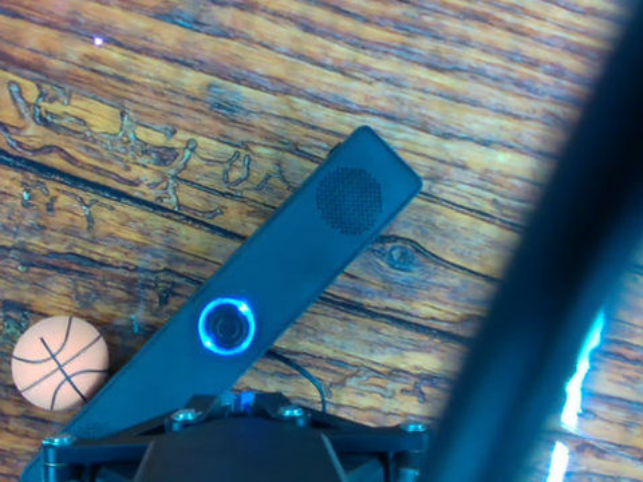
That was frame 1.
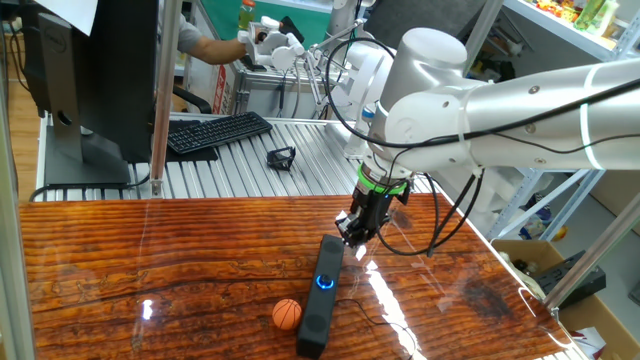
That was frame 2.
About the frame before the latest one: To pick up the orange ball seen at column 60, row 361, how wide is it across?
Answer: I'd estimate 5.9 centimetres.
